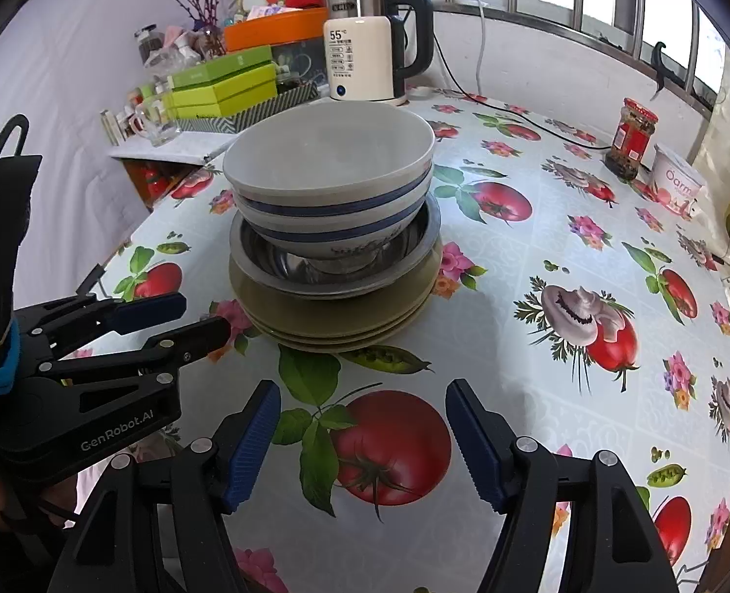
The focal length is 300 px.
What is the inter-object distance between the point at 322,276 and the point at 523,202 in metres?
0.231

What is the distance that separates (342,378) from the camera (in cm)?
17.8

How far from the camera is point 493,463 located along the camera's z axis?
0.224 feet

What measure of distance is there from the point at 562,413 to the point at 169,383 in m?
0.210

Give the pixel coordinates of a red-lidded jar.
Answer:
(632,138)

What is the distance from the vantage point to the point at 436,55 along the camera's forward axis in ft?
1.687

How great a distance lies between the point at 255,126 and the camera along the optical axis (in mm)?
155

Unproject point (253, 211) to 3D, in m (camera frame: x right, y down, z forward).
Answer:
(-0.050, -0.039, 0.126)

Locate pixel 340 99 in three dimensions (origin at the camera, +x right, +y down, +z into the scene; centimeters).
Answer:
(-4.3, -35.3, 45.5)

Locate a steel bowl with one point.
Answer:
(284, 273)

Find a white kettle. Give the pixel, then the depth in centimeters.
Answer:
[361, 56], 37.7 centimeters

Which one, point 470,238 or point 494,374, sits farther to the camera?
point 470,238

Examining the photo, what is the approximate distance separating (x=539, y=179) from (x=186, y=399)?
41.9cm

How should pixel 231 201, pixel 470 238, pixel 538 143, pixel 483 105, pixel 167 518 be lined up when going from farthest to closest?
pixel 483 105 > pixel 538 143 > pixel 231 201 > pixel 470 238 > pixel 167 518

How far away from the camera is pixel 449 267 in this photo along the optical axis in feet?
0.735

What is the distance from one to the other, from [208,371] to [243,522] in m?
0.105

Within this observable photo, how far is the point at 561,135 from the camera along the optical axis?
407 millimetres

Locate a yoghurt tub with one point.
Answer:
(678, 184)

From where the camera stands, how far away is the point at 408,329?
0.195 m

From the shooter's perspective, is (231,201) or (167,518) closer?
(167,518)

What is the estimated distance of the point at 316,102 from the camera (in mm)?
496
